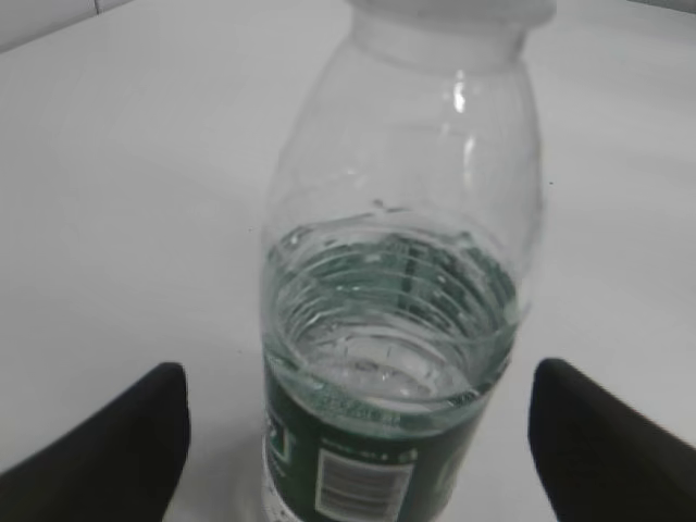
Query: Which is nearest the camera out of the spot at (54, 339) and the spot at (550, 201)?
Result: The spot at (54, 339).
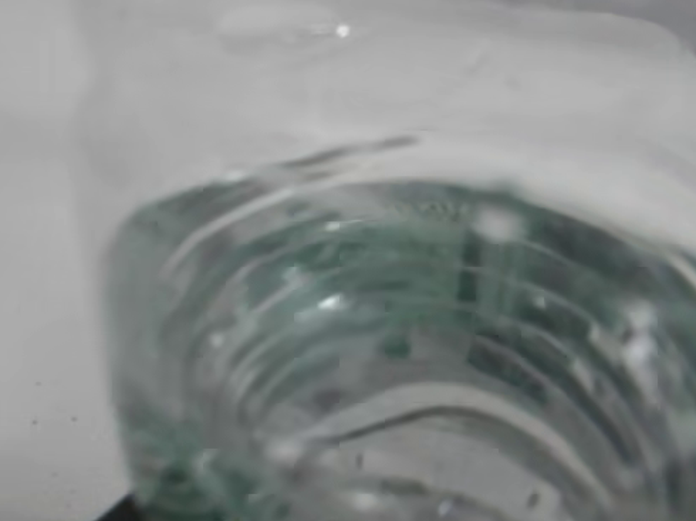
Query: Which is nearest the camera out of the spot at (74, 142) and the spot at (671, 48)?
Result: The spot at (74, 142).
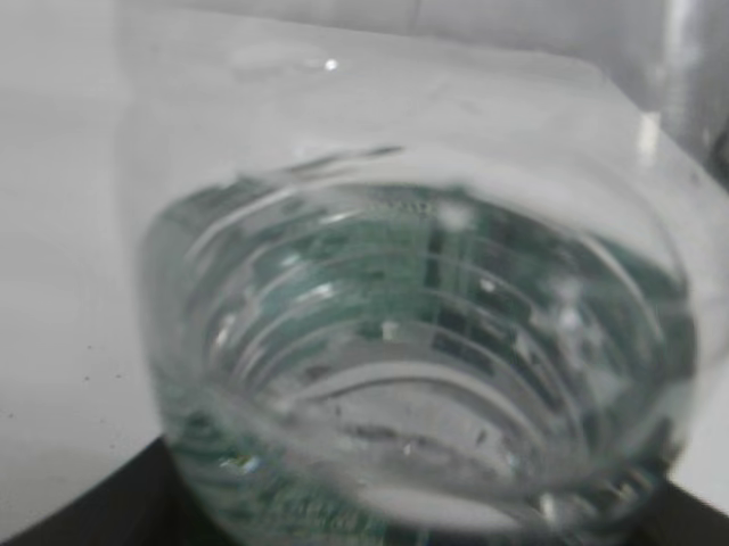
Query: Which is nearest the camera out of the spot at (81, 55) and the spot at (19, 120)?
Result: The spot at (19, 120).
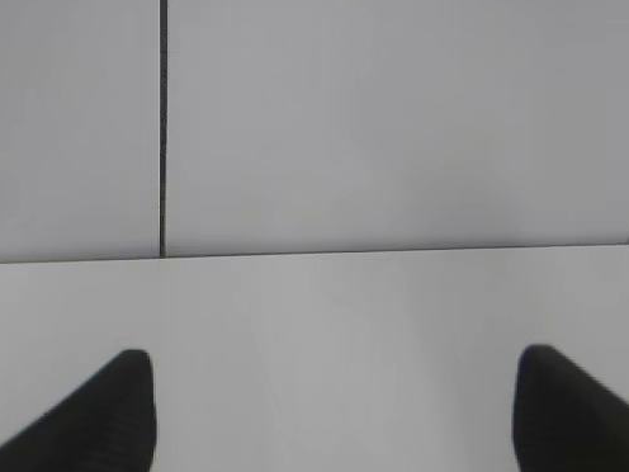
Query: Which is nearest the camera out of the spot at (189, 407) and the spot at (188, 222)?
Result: The spot at (189, 407).
